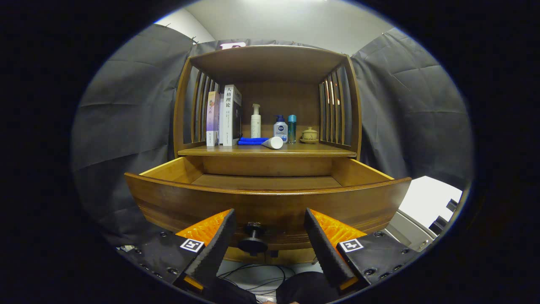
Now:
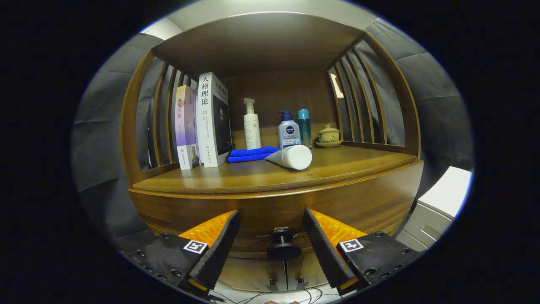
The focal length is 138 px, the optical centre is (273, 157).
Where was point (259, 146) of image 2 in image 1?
[259, 136]
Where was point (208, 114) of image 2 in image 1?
[230, 113]
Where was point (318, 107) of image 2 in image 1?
[307, 112]
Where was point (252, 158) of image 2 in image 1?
[253, 143]
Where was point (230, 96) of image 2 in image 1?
[243, 99]
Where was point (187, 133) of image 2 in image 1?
[214, 123]
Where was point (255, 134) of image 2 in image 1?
[258, 128]
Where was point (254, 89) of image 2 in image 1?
[261, 95]
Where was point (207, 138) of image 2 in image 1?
[227, 128]
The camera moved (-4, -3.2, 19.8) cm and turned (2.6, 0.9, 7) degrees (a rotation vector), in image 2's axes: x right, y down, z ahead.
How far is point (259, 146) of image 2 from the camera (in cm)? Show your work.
Match in image 1: (259, 136)
Lens distortion: small
With the camera's turn undone = (259, 136) rotated by (-2.6, -0.9, -7) degrees = (255, 144)
Disparity in x = 255 - 259 = -4 px, too small to triangulate
Depth ≈ 39.6 cm
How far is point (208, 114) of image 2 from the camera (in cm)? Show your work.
Match in image 1: (230, 113)
Lens distortion: too large to triangulate
Depth ≈ 27.1 cm
